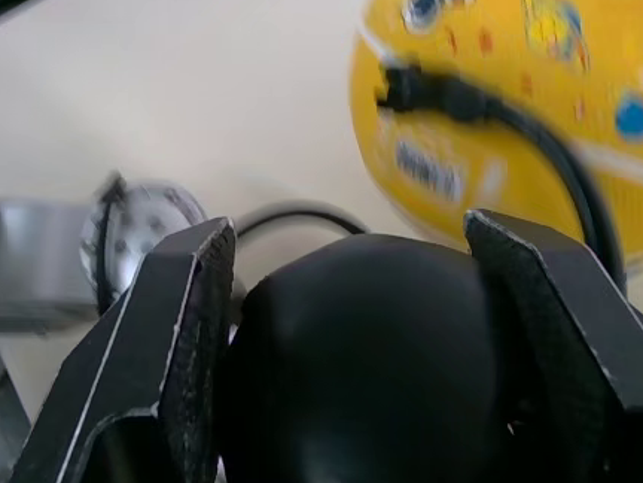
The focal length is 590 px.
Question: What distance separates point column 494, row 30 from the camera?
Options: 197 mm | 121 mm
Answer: 197 mm

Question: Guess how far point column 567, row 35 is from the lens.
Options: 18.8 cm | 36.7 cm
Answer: 18.8 cm

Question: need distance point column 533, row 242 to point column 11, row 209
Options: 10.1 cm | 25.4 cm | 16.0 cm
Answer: 25.4 cm

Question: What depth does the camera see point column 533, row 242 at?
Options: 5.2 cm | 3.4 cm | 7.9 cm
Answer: 7.9 cm

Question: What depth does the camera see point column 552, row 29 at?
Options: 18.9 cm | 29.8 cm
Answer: 18.9 cm

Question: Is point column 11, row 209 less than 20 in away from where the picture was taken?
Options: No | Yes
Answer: Yes

